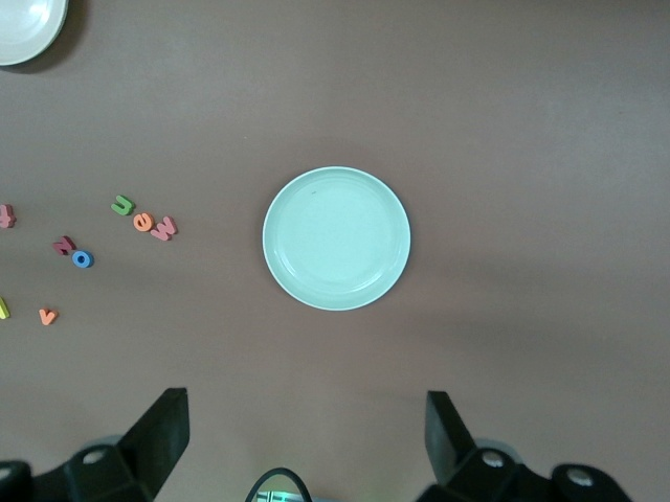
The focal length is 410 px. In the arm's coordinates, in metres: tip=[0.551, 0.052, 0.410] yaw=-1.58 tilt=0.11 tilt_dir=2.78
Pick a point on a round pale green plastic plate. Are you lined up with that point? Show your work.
Round pale green plastic plate: at (336, 229)
Going straight down, the gripper lands at: (338, 231)
Offset right in the image ≈ -0.002 m
Offset up in the image ≈ 0.002 m
Image right, in the arm's axes = (cos(yaw), sin(yaw)) = (cos(-1.58), sin(-1.58)) = (-0.009, -1.000)
Image up, in the arm's axes = (-sin(yaw), cos(yaw)) = (1.000, -0.009)
Move = offset right · image right + offset up · image up = -0.002 · (-0.009, -1.000) + 0.002 · (1.000, -0.009) = (0.002, 0.002) m
New position = tip + move = (0.551, 0.052) + (0.002, 0.002) = (0.553, 0.054) m
Distance to move = √(0.002² + 0.002²) = 0.003 m
Lined up (within 0.02 m)? 0.003 < 0.02, so yes
